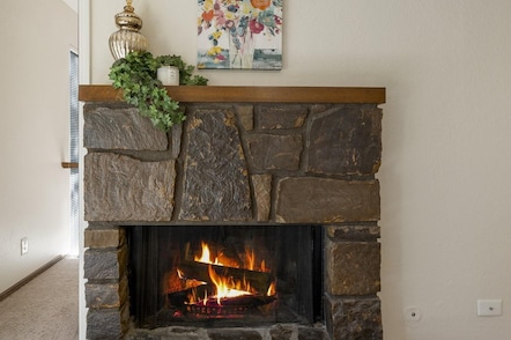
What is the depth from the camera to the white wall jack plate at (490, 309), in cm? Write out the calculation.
Edges: (476, 307), (502, 307)
Physical size across the view ≈ 13.0 cm
Apparent size = 502 - 476 = 26 px
Focal length ≈ 420 px
Distance from the camera = focal length * physical size / apparent size = 420 * 13.0 / 26 = 210.0 cm
